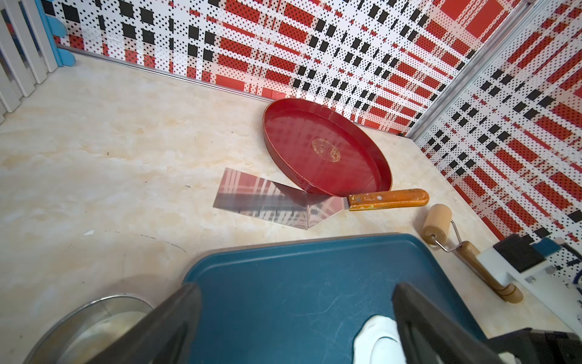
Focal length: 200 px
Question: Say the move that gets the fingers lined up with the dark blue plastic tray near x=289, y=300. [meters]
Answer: Left: 0.004m and down: 0.116m

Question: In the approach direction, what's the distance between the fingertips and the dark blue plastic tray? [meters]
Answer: ~0.077m

